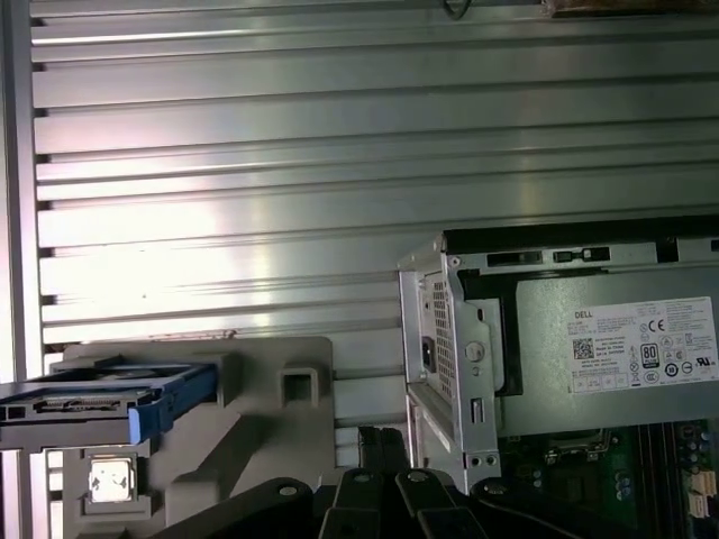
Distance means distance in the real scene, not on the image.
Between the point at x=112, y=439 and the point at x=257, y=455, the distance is 16.7 centimetres.
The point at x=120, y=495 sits 34.0 centimetres from the camera.
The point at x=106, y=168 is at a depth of 37.3 centimetres.
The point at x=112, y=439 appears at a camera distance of 21.0 centimetres.
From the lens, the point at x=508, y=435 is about 21.6 centimetres away.
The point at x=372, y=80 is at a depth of 38.4 centimetres.
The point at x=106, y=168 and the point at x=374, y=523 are 38.4 centimetres apart.
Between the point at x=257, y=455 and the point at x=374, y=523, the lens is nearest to the point at x=374, y=523.
